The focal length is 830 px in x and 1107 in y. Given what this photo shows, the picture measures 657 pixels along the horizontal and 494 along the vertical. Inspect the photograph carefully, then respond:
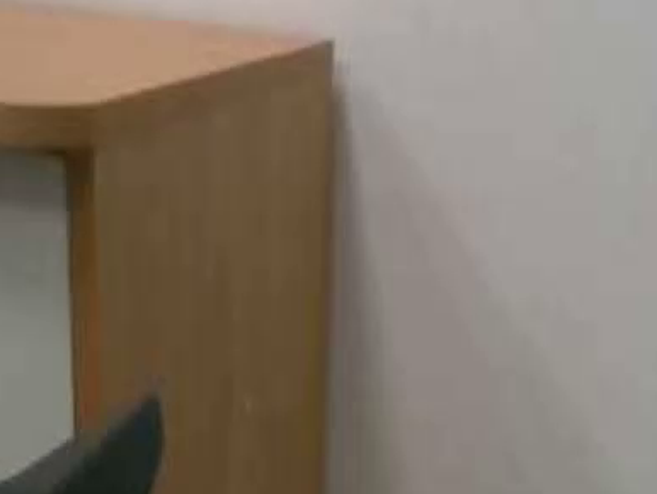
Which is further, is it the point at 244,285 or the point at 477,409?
the point at 477,409

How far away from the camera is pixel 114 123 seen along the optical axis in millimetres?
336

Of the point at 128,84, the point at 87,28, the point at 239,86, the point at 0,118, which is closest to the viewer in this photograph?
the point at 0,118

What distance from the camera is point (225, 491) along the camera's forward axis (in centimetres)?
48.2

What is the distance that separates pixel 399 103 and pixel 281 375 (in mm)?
174

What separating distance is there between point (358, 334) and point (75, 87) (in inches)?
13.42

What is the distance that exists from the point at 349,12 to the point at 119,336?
0.314 metres

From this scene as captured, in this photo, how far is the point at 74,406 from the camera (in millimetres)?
352

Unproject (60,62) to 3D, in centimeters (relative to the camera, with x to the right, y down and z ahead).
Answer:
(-12.4, -6.5, 41.5)

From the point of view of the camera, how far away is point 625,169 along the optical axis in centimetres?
57.1

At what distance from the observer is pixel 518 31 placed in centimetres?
57.8

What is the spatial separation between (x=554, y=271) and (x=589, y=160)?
6.7 cm

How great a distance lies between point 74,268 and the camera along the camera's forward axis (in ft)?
1.106

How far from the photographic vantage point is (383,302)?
64.3 cm

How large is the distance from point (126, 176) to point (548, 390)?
0.378 m

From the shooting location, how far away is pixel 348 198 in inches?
25.05

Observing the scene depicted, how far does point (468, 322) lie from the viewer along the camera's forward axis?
625 millimetres

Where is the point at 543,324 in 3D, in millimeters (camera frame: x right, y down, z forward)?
(164, 43, 608)

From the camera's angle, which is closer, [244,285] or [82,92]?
[82,92]

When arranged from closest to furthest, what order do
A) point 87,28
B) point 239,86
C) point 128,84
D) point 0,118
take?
point 0,118
point 128,84
point 239,86
point 87,28

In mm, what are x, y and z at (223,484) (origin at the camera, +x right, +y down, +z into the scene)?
(-57, 101, 481)

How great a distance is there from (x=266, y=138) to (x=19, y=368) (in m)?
0.187
